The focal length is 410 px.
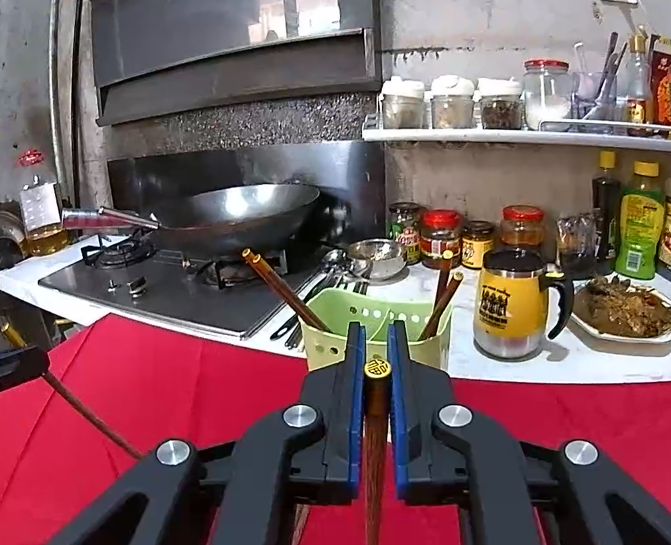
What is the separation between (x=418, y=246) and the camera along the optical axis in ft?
2.76

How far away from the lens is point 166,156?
1074 mm

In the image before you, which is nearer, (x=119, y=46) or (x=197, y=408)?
(x=197, y=408)

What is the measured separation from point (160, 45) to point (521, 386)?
43.35 inches

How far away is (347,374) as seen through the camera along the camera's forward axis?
0.324 feet

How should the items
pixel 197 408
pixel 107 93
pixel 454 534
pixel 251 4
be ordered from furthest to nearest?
pixel 107 93, pixel 251 4, pixel 197 408, pixel 454 534

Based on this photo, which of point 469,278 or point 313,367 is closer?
point 313,367

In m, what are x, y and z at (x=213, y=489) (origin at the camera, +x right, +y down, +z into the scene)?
(-0.025, 0.044, 0.072)

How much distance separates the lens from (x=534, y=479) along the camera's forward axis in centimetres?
6.7

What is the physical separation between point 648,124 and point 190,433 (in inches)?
33.43

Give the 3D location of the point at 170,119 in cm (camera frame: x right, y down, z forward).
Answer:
(-47.7, -41.8, 103.1)

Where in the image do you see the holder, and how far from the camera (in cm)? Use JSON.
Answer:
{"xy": [331, 335], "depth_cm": 37.7}

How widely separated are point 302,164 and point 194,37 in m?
0.43

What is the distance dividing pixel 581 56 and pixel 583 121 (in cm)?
12.1

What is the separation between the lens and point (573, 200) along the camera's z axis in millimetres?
734

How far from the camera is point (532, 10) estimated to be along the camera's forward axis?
619mm

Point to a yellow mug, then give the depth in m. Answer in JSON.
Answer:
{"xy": [510, 304], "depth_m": 0.475}

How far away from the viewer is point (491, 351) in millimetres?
521

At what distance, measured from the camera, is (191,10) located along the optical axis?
2.682ft
